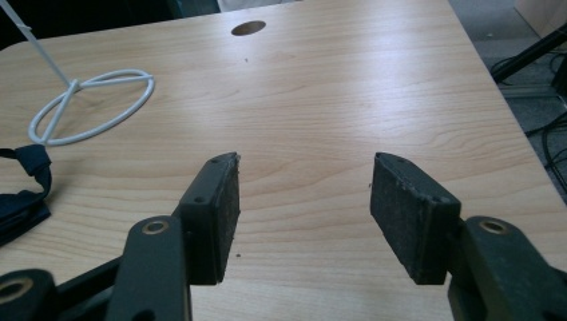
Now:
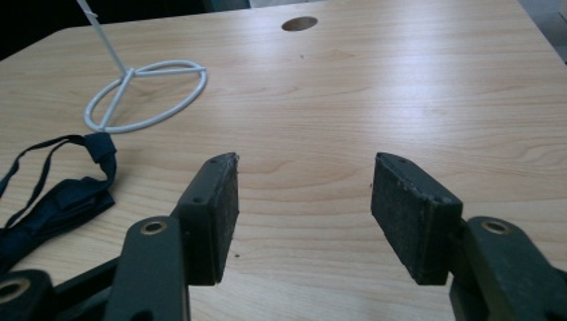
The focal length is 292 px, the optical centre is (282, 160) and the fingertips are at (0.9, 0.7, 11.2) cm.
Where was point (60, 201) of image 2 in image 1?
out of view
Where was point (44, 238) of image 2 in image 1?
out of view
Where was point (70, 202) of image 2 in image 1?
[2, 216]
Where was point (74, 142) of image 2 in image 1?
[4, 156]
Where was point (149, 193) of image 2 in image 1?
[86, 202]
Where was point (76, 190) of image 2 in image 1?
[8, 203]
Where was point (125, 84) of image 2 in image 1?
[67, 97]
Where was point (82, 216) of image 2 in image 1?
[14, 229]
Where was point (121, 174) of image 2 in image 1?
[59, 185]
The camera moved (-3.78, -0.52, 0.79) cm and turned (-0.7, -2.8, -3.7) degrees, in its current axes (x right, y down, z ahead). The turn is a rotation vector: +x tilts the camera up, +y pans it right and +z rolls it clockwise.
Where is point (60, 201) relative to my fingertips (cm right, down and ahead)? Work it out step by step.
In image 1: out of view, so can't triangulate
Depth by eye ≈ 19.8 cm
Right of the camera = (x - centre x) * depth / focal length = (60 - 282) * 19.8 / 292 = -15.1 cm
Down from the camera = (y - centre y) * depth / focal length = (201 - 160) * 19.8 / 292 = 2.8 cm
Offset = (right, down, depth) - fingertips = (-15.1, 2.8, 19.8) - (0.9, 0.7, 11.2) = (-16.0, 2.1, 8.6) cm
Between the fingers? no
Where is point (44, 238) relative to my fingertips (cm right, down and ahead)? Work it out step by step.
In image 1: out of view, so can't triangulate
Depth by eye ≈ 19.3 cm
Right of the camera ≈ -15.9 cm
Down from the camera ≈ 5.2 cm
Offset = (right, down, depth) - fingertips = (-15.9, 5.2, 19.3) - (0.9, 0.7, 11.2) = (-16.8, 4.5, 8.1) cm
Between the fingers? no
